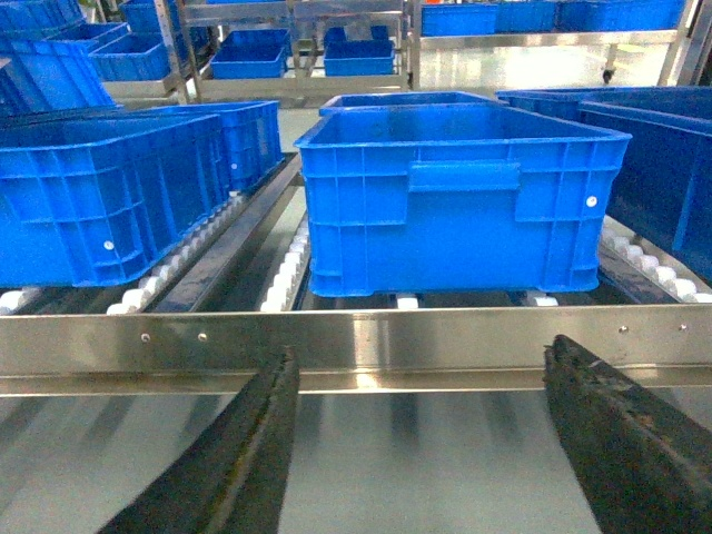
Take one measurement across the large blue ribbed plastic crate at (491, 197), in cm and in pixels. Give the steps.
Actual size ≈ 29.5 cm
Endpoints: (307, 202), (608, 195)
Size in the image = √((608 − 307)² + (202 − 195)²) = 301 px
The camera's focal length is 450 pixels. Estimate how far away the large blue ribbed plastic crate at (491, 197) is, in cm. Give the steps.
Depth = focal length × actual size ÷ size in the image = 450 × 29.5 ÷ 301 = 44.1 cm
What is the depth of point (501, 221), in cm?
44.3
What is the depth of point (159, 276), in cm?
56.7
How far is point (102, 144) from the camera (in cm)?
47.1
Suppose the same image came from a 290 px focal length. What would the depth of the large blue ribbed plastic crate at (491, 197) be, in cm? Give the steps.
Depth = focal length × actual size ÷ size in the image = 290 × 29.5 ÷ 301 = 28.4 cm
